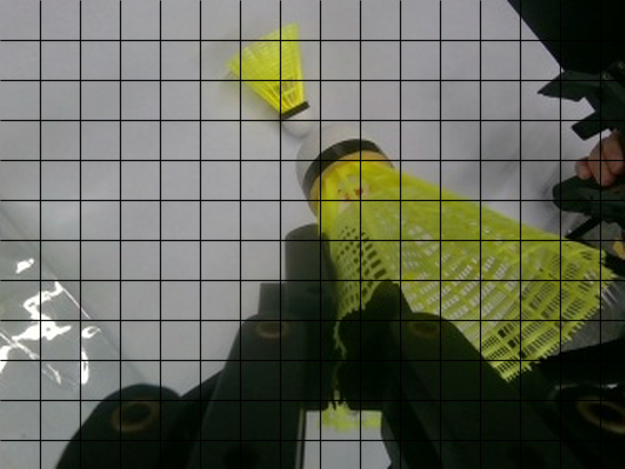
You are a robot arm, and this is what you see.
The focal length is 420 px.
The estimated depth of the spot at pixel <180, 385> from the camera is 0.28 m.
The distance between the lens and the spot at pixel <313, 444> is 0.31 m.
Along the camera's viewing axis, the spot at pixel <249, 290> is 0.32 m out.
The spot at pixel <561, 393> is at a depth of 0.06 m.
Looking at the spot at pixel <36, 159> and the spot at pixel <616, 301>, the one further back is the spot at pixel <616, 301>.
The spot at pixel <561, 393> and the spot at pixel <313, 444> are 0.28 m apart.
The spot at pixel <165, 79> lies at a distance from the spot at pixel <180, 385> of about 0.23 m.
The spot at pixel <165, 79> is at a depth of 0.33 m.
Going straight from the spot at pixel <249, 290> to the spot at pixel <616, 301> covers 1.63 m.
